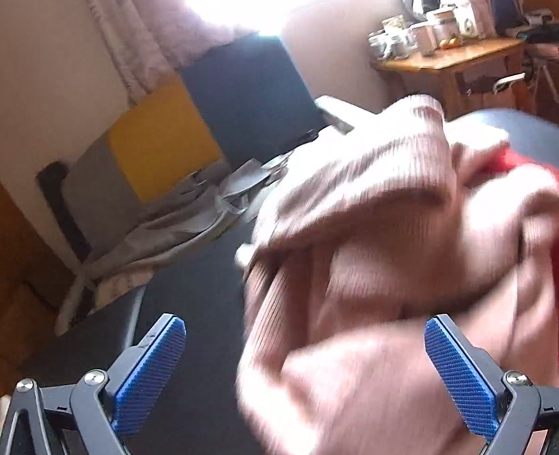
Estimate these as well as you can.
The estimated depth of pixel (189, 105) from the camera is 88.2 cm.
The estimated depth of pixel (339, 52) from the camera is 110.3 cm.
The estimated depth of pixel (195, 321) from the camera is 42.5 cm.
The estimated depth of pixel (465, 22) from the camera is 82.2 cm.
The estimated depth of pixel (410, 35) from the camera is 91.1 cm.
The estimated depth of pixel (478, 395) from the camera is 5.8 cm.
